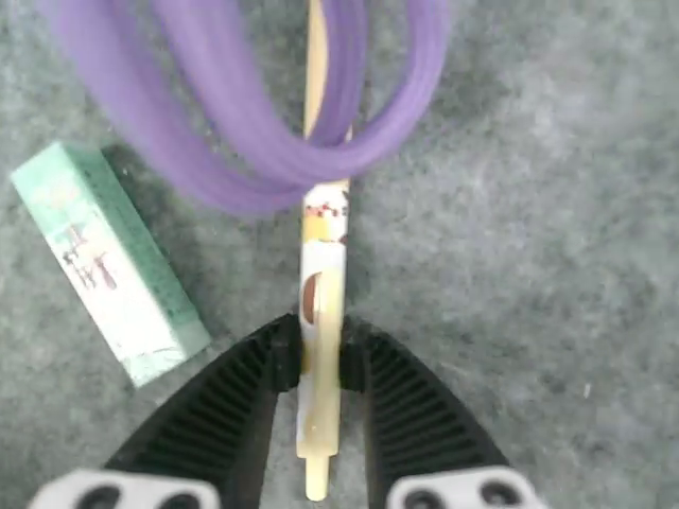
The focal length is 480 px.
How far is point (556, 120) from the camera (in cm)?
11.7
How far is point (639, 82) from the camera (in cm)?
11.5
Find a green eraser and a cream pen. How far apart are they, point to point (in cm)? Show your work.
Green eraser: pixel (107, 260), depth ≈ 11.4 cm
Cream pen: pixel (320, 287), depth ≈ 11.7 cm
Difference across the image ≈ 5.1 cm
Depth difference = 11.7 - 11.4 = 0.3 cm
Total distance = sqrt(difference across the image^2 + depth difference^2) = sqrt(5.1^2 + 0.3^2) = 5.1 cm
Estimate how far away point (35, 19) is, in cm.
13.2
